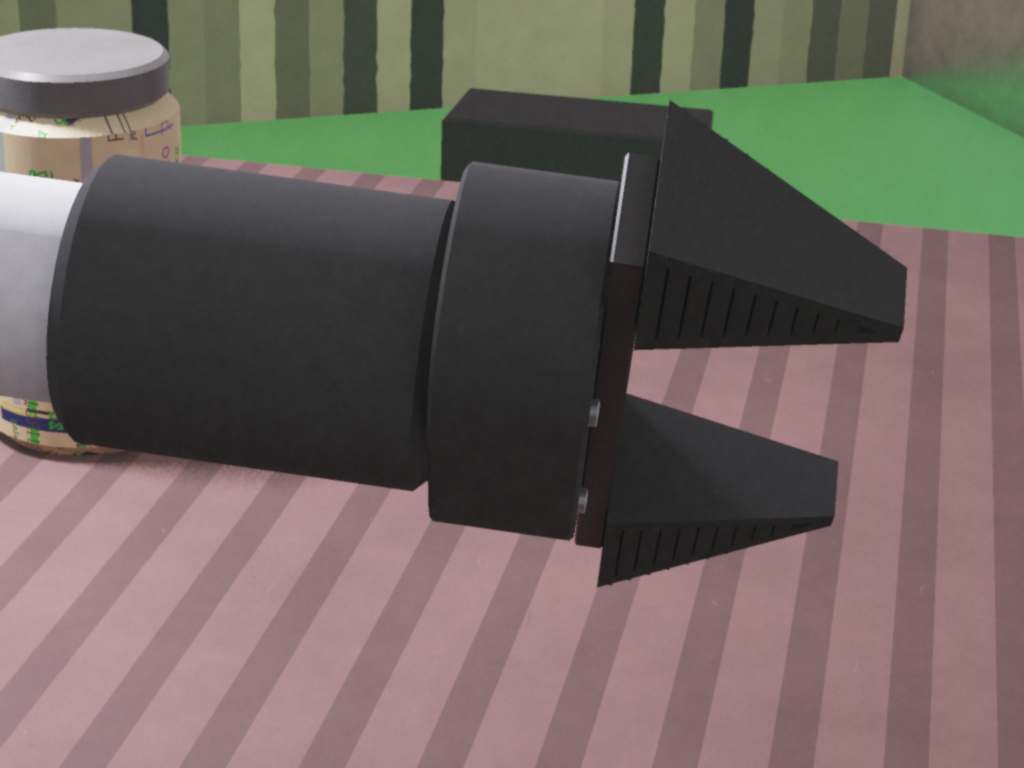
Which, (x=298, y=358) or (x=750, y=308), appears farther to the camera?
(x=298, y=358)

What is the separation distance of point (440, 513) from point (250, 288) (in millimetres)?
60

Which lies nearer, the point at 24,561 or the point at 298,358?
the point at 298,358

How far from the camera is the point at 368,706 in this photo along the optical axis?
589 mm

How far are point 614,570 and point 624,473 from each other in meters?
0.024

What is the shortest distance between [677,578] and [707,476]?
10.03 inches

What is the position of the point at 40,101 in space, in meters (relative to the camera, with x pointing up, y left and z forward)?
(0.094, 0.156, 0.677)

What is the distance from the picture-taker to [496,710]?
58.9 cm

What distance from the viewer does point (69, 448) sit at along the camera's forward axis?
0.726m

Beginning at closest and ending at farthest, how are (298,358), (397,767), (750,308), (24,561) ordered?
(750,308) → (298,358) → (397,767) → (24,561)

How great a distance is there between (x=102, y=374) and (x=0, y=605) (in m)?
0.289

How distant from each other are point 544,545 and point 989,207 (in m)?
3.328

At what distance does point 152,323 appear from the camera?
0.363 metres

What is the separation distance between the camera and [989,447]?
765 mm

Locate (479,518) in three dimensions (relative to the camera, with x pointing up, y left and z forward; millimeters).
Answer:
(-26, 6, 391)

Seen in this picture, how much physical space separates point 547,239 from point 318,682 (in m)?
0.279

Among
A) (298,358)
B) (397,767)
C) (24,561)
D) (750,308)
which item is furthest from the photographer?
(24,561)

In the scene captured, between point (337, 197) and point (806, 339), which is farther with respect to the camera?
point (337, 197)

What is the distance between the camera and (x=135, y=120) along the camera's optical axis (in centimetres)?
69.1

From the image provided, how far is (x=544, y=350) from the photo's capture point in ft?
1.145

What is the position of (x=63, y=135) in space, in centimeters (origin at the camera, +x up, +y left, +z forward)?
(8.3, 14.9, 67.9)

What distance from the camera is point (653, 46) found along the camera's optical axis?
4.475 meters

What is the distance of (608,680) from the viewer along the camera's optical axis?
1.988 ft
